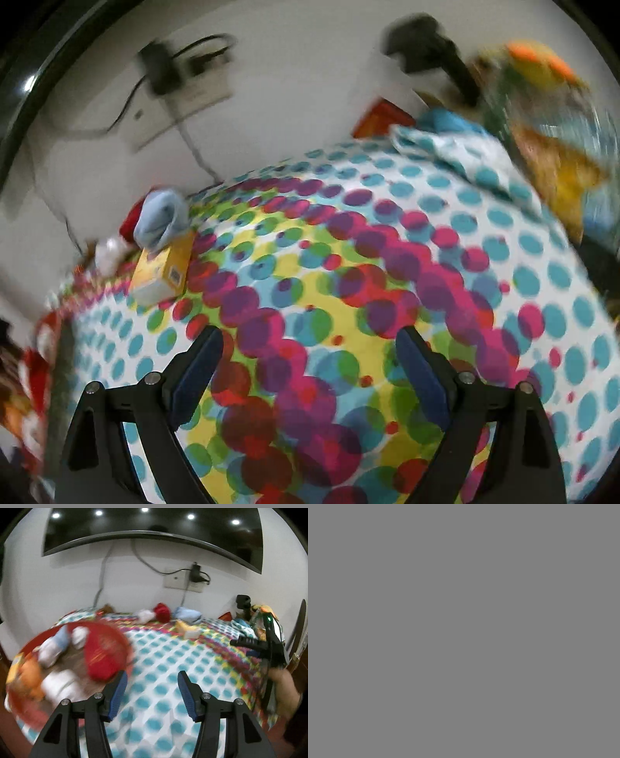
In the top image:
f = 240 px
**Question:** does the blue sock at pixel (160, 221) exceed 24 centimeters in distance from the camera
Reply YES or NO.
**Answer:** NO

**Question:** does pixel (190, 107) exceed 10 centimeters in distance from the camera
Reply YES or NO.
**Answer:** YES

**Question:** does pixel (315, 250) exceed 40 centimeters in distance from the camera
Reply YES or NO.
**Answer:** NO

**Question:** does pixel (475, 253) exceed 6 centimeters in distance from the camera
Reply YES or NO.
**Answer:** YES

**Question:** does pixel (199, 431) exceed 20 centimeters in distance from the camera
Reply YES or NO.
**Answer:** NO

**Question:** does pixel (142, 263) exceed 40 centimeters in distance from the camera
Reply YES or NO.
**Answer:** NO

